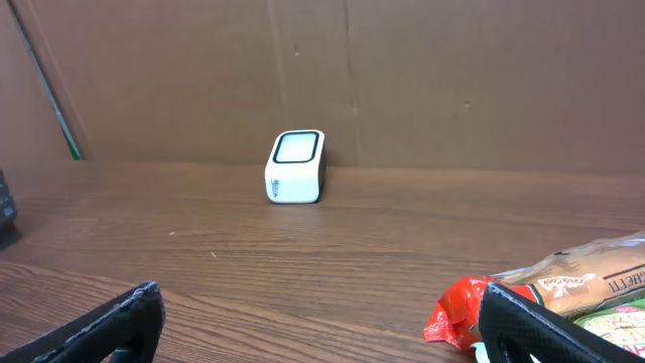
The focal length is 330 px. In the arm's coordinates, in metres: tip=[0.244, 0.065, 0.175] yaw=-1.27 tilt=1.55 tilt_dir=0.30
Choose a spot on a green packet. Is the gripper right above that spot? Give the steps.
Green packet: at (617, 323)
Spot straight below the gripper: below the image
Error right in the image: about 0.194 m
Error up in the image: about 0.093 m
Image right, in the arm's axes = (cos(yaw), sin(yaw)) = (cos(-1.27), sin(-1.27)) = (0.296, -0.955)
Image up, in the arm's axes = (-sin(yaw), cos(yaw)) = (0.955, 0.296)
Move = error right * image right + error up * image up = 0.194 * (0.296, -0.955) + 0.093 * (0.955, 0.296) = (0.146, -0.158) m
New position = tip + move = (0.244, 0.065) + (0.146, -0.158) = (0.390, -0.093) m
Length of the move = sqrt(0.146^2 + (-0.158)^2) = 0.215 m
Lined up (within 0.02 m)? 0.215 >= 0.02, so no
